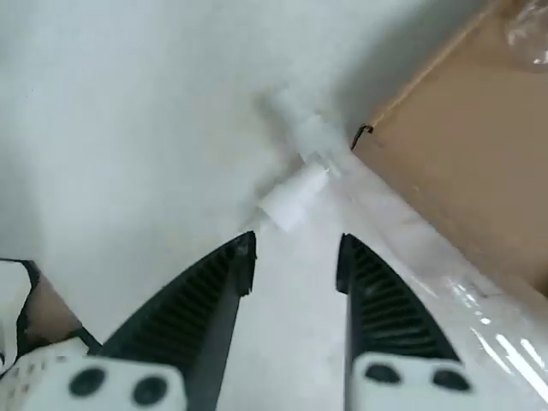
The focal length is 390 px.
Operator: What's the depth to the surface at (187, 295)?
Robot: 10.4 centimeters
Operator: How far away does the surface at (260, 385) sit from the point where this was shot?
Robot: 22.1 centimeters
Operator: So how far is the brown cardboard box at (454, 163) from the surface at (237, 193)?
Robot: 12.8 centimeters
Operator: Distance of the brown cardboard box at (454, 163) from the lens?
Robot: 22.5 centimeters
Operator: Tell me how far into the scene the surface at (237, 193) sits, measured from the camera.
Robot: 23.4 centimeters
